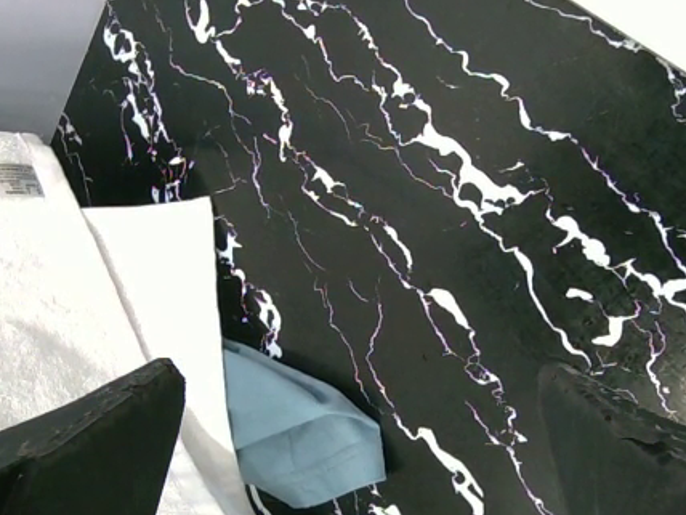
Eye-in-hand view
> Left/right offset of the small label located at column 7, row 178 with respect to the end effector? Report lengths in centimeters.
22.0 centimeters left
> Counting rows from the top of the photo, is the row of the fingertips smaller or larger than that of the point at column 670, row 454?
smaller
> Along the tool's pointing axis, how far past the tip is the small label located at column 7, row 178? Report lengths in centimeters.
21.7 centimeters
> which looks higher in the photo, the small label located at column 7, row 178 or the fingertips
the small label located at column 7, row 178
